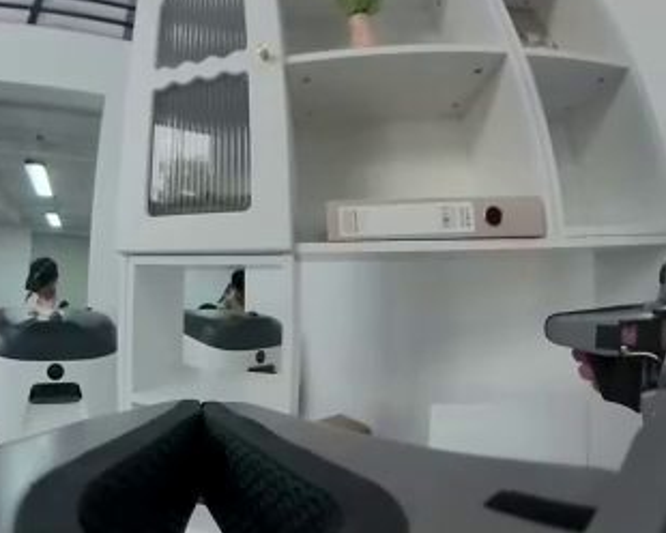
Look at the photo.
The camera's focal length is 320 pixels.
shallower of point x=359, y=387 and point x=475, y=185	point x=475, y=185
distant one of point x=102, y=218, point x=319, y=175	point x=102, y=218
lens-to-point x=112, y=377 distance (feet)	3
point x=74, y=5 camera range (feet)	5
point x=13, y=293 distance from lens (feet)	10
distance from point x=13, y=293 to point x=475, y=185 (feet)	18
